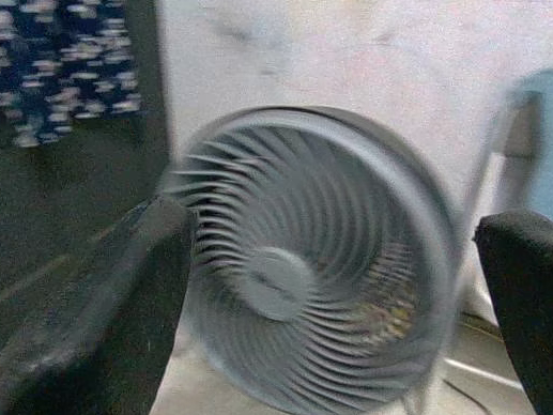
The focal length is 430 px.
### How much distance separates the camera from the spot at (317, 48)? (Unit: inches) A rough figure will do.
42in

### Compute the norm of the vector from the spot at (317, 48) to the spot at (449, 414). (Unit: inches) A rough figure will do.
35in

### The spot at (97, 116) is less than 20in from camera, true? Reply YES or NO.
NO

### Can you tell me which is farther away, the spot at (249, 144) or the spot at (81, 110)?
the spot at (81, 110)

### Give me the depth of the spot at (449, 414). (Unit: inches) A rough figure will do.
37in

